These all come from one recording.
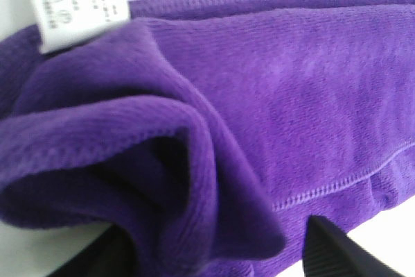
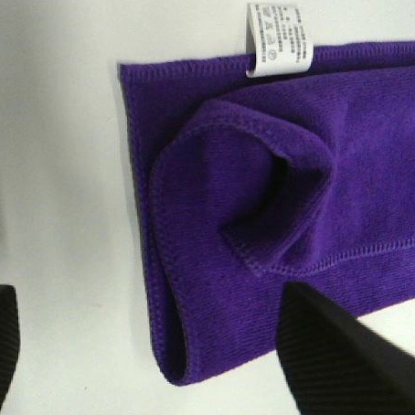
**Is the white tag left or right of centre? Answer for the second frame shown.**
right

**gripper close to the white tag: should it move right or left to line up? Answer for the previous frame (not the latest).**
left

